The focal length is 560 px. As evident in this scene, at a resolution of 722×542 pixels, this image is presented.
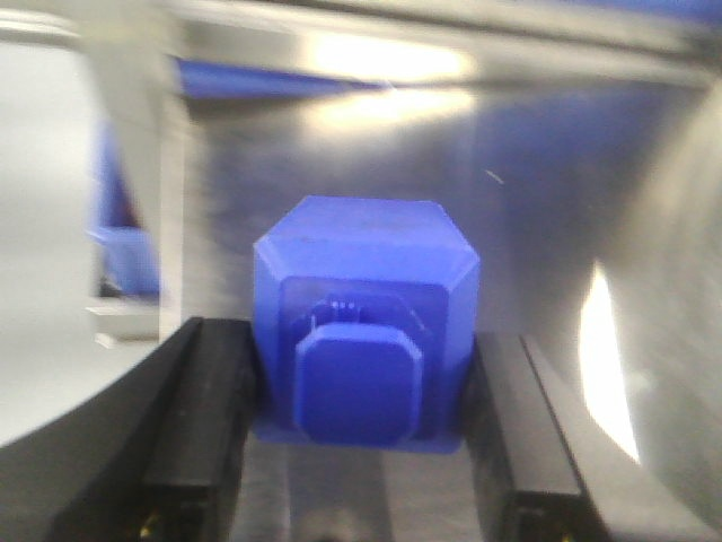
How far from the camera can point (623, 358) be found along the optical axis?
1.235ft

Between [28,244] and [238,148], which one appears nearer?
[238,148]

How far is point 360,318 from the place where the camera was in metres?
0.101

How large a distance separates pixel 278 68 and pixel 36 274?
858mm

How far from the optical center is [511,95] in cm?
55.4

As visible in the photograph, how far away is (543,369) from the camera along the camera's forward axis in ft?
0.327

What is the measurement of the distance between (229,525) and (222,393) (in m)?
0.020

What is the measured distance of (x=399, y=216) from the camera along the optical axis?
0.139 meters

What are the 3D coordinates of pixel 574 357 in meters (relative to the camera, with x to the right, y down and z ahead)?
(0.152, 0.074, 0.373)

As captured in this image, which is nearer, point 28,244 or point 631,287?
point 631,287

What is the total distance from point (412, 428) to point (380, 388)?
12 mm

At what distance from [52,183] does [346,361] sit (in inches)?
50.50

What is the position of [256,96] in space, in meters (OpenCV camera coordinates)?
(-0.079, -0.130, 0.485)

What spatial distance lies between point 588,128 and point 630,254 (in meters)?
0.160

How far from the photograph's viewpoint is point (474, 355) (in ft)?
0.345

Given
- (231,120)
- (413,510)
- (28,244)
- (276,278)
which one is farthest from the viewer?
(28,244)

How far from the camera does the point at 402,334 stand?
0.323 feet

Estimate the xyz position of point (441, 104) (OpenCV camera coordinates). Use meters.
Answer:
(0.089, -0.133, 0.524)

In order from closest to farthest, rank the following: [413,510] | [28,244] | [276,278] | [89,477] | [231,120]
1. [89,477]
2. [276,278]
3. [413,510]
4. [231,120]
5. [28,244]

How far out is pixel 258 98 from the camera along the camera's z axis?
1.591 ft

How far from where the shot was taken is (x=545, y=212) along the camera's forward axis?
18.04 inches

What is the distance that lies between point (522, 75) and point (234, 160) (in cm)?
32.0

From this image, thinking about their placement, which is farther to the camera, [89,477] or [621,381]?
[621,381]
